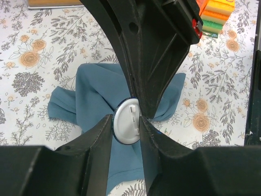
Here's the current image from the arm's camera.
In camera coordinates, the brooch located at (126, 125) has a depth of 14.1 cm.
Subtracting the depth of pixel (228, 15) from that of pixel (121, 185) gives -12.0 cm.
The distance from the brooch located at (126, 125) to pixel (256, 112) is 40.5 cm.
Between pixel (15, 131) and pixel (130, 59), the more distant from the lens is pixel (15, 131).
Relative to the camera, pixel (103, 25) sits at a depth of 13.5 cm.
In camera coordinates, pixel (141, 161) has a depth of 29.3 cm.
